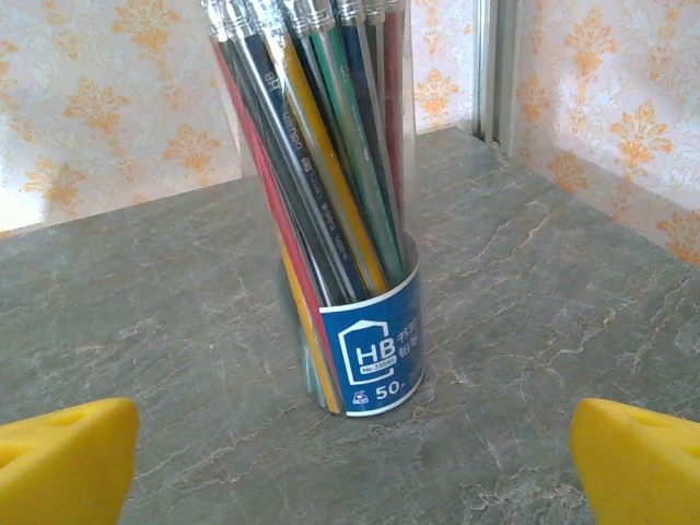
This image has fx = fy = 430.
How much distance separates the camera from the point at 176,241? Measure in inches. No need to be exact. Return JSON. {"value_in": 15}
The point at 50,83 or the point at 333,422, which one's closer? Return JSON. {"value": "point at 333,422"}
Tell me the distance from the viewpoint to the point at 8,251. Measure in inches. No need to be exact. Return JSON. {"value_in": 16}
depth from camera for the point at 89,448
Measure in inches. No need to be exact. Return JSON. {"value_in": 3}
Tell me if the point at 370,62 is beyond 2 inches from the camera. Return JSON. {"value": true}
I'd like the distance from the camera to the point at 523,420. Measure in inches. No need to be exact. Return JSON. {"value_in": 8}
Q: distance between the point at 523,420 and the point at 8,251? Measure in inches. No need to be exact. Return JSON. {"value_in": 18}
